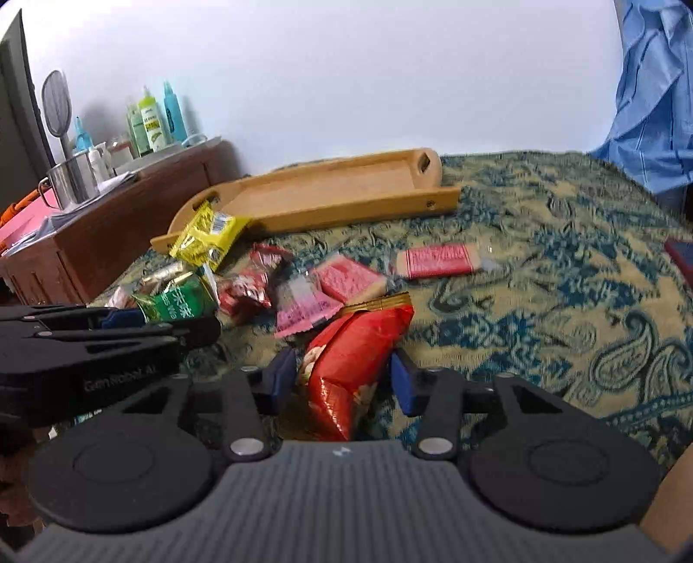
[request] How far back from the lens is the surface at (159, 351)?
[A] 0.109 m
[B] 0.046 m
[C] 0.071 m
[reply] [A]
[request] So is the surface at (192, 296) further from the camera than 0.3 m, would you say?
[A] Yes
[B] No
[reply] [B]
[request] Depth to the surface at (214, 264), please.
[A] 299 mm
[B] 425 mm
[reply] [A]
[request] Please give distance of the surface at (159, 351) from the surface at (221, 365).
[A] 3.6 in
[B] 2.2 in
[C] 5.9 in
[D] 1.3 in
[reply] [A]
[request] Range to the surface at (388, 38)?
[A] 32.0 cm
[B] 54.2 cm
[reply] [B]
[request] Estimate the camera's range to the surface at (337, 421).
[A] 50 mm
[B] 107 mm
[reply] [B]
